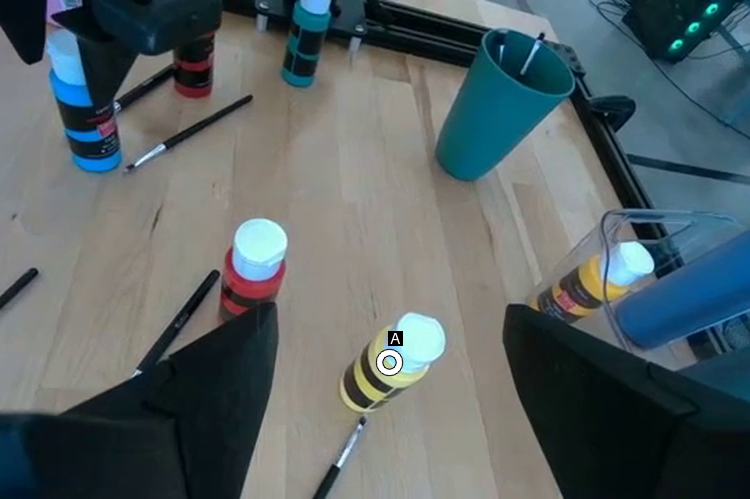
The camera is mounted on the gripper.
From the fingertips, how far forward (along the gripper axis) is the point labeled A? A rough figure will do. 11 cm from the fingertips.
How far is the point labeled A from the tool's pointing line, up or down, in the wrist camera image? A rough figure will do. Offset is 9 cm down.
